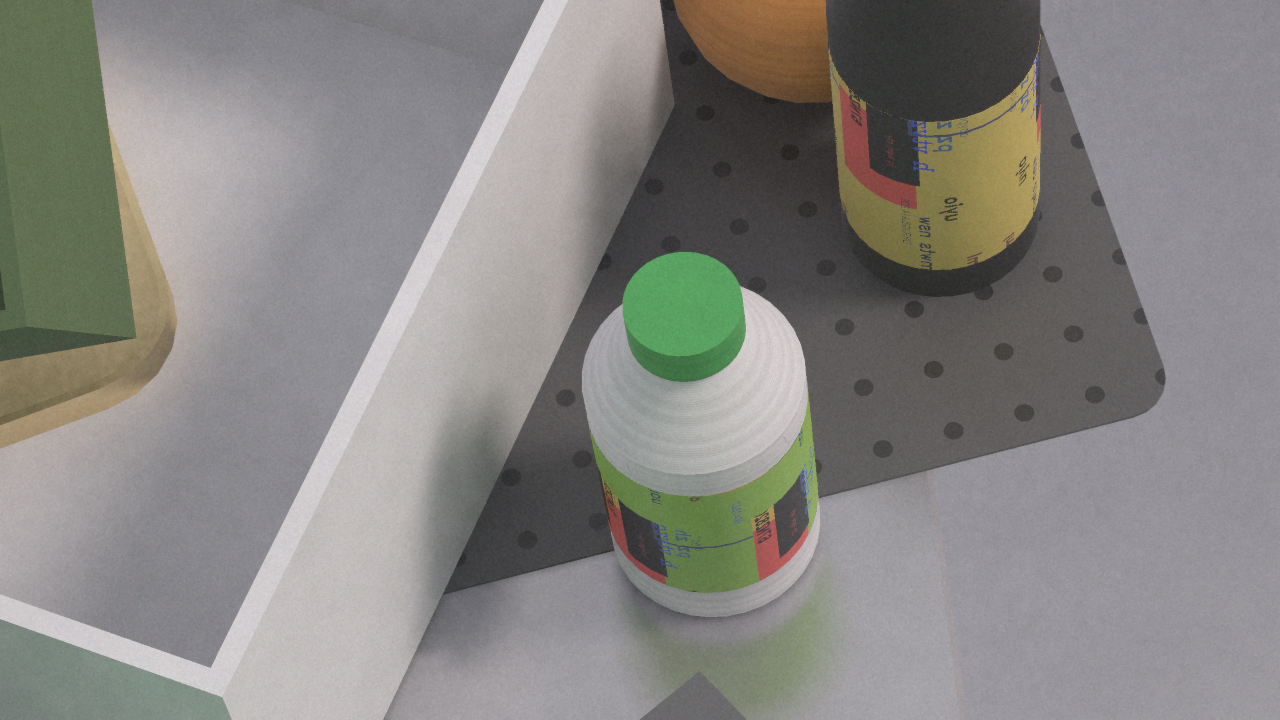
what depth is the bottle seen at [703, 439] at
Answer: 38.8 in
Q: distance between point [412, 686] and the bottle seen at [703, 439]?
Answer: 5.0 in
Which is nearer to us in this shot, point [1233, 525] or point [311, 259]?
Answer: Point [311, 259]
Which is at less depth: point [200, 334] or point [1042, 20]?
Answer: Point [200, 334]
